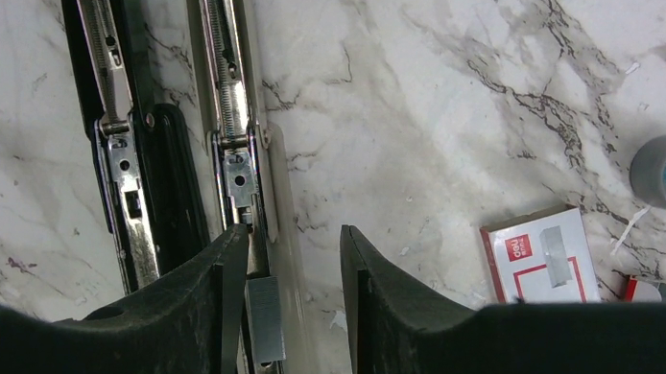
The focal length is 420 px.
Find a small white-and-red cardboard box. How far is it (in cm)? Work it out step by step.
Pixel: (540, 266)
Edges: (492, 274), (589, 250)
Apparent span = √((589 - 492)² + (274 - 250)²) = 100 px
Physical span ≈ 4.1 cm
Depth = focal length · physical span / apparent span = 420 · 4.1 / 100 = 17.2 cm
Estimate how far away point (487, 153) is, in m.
0.18
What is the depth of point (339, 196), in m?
0.19
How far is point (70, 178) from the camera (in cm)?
19.2
